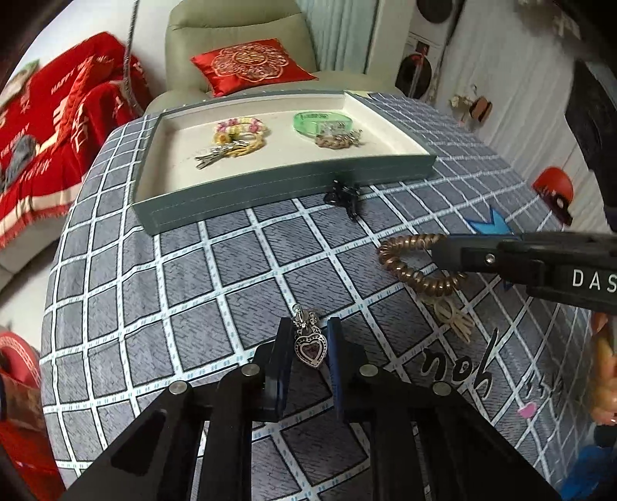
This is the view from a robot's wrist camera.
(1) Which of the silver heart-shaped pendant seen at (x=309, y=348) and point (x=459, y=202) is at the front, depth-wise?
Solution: silver heart-shaped pendant seen at (x=309, y=348)
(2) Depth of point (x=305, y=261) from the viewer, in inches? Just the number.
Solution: 6.3
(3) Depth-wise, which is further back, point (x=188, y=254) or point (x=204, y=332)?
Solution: point (x=188, y=254)
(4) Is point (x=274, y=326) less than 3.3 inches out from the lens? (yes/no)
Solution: no
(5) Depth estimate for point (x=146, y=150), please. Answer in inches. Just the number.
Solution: 6.9
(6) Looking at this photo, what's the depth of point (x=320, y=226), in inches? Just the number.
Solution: 7.1
